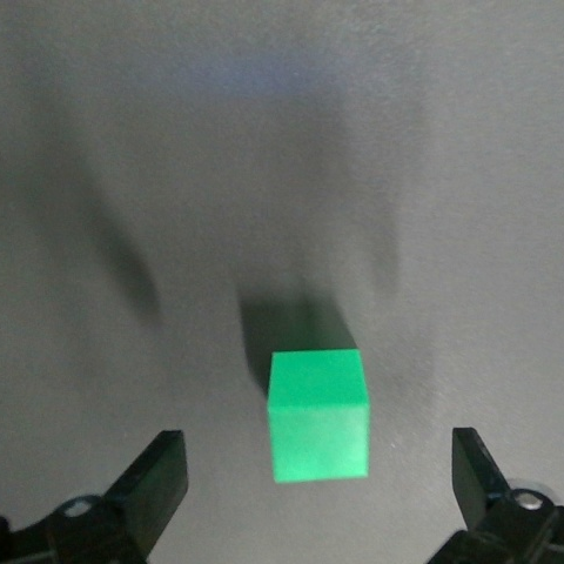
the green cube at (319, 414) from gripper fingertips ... 0.023 meters.
